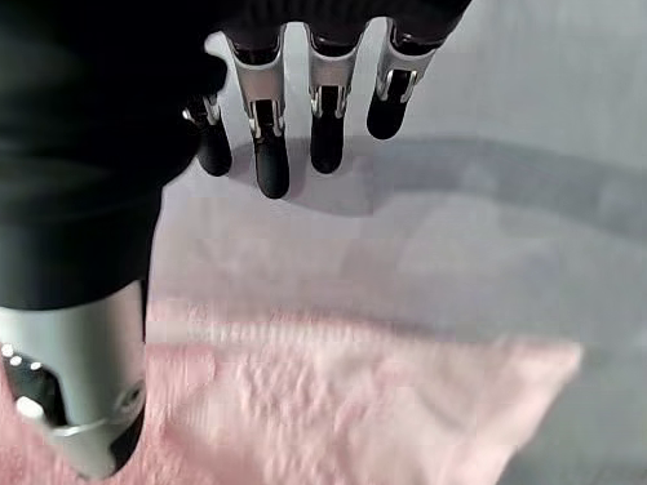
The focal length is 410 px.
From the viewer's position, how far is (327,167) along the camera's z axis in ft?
0.604

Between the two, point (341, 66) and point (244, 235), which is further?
point (244, 235)

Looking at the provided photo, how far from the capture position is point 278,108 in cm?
15.0

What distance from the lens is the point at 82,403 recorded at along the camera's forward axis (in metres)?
0.072

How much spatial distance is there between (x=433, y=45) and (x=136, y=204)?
0.316 feet

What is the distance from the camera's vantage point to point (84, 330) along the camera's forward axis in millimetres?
66

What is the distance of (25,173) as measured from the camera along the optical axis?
0.163ft

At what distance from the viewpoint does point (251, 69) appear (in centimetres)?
12.8

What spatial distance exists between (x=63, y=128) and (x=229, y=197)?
13.8cm

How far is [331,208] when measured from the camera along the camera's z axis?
0.672 ft

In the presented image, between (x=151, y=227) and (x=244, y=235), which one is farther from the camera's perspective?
(x=244, y=235)

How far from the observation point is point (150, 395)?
7.70 inches

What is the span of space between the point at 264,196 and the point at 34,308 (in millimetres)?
135

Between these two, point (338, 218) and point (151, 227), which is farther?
point (338, 218)

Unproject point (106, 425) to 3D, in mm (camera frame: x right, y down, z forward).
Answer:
(-43, 36, 79)

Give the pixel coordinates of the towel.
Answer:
(324,425)

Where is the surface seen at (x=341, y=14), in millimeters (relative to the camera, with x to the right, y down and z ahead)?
(3, -45, 81)

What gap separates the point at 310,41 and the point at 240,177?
80 millimetres
